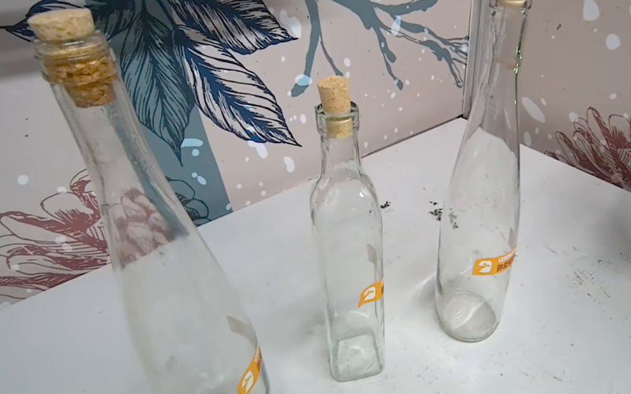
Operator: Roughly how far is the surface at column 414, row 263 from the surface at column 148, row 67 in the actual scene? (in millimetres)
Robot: 414 millimetres
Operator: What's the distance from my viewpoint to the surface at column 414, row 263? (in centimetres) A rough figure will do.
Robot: 53 centimetres
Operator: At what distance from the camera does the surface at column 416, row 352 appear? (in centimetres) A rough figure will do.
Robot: 42 centimetres
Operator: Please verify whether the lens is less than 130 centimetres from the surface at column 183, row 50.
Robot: yes
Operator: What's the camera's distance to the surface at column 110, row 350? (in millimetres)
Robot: 483 millimetres
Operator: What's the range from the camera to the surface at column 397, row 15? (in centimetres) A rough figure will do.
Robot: 73 centimetres
